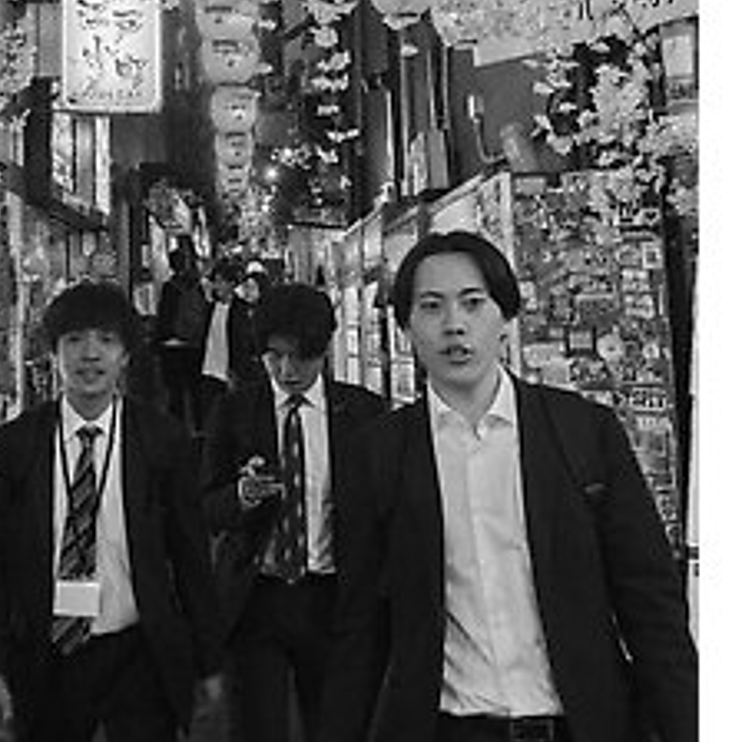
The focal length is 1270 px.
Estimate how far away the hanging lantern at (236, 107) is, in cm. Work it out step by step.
Endpoints: (209, 110), (257, 110)
Physical size ≈ 23.2 cm
Size in the image = 257 - 209 = 48 px
Distance = focal length * physical size / size in the image = 1270 * 23.2 / 48 = 613.8 cm
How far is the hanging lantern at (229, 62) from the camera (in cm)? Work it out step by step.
Endpoints: (200, 63), (258, 63)
Physical size ≈ 26.9 cm
Size in the image = 258 - 200 = 58 px
Distance = focal length * physical size / size in the image = 1270 * 26.9 / 58 = 589.0 cm
